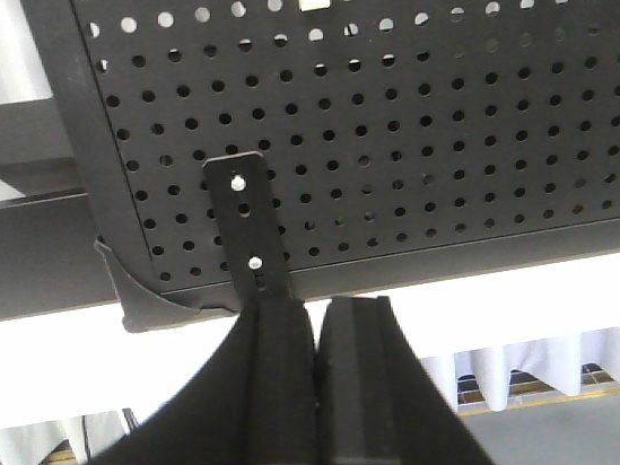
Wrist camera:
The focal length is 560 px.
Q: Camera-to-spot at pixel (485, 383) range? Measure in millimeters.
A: roughly 1260 millimeters
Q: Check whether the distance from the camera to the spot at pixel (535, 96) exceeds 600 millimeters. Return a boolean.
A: false
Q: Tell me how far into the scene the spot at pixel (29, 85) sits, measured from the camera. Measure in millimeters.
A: roughly 938 millimeters
